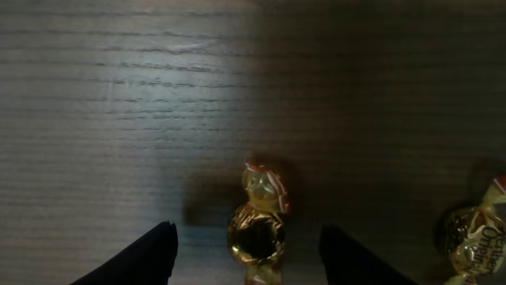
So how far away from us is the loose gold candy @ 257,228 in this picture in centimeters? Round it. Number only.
9
